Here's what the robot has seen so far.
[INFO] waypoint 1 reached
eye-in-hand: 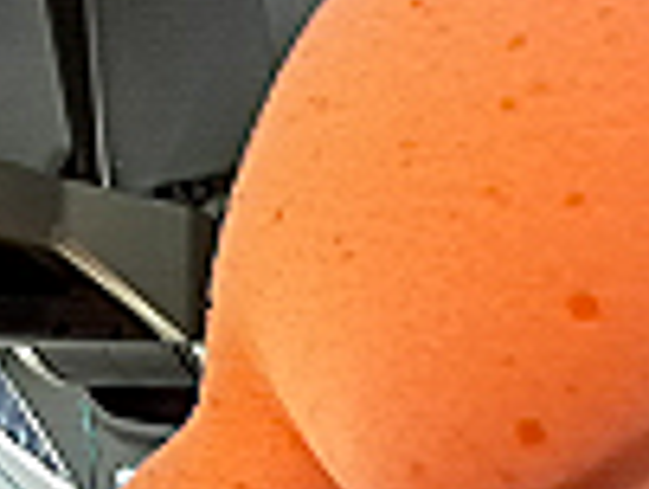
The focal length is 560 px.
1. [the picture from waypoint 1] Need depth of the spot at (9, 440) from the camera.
1105 millimeters
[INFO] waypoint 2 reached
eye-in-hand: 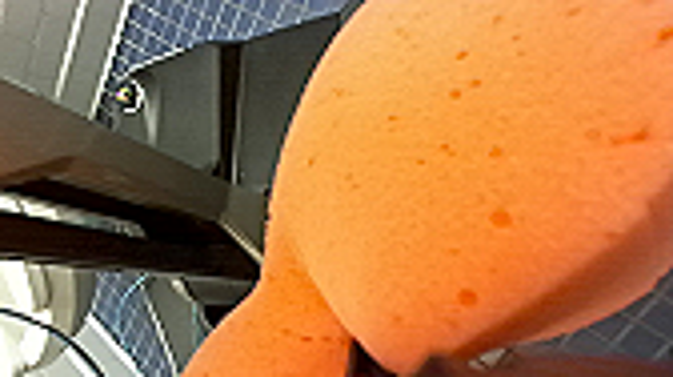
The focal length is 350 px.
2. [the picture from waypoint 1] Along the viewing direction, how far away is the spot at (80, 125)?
463 millimeters
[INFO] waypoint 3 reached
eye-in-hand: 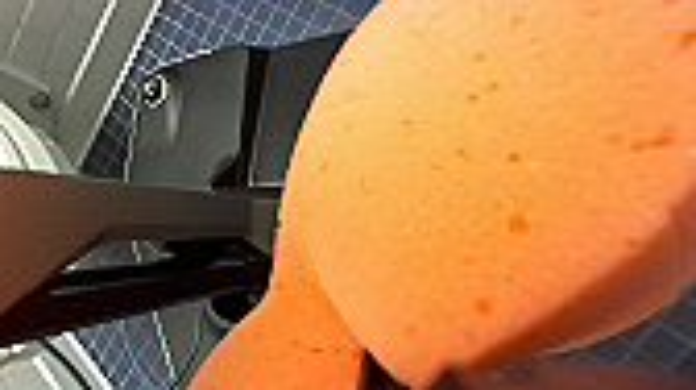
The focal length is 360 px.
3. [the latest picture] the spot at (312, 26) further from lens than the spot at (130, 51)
no
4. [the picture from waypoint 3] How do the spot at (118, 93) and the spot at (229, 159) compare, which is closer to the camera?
the spot at (229, 159)
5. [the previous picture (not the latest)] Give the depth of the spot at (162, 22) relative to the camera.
916 millimeters
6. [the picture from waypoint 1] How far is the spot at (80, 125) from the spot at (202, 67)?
120 millimeters
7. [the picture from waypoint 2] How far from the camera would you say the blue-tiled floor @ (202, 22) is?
859 millimeters
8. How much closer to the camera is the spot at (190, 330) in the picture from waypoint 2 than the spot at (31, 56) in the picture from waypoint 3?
368 millimeters
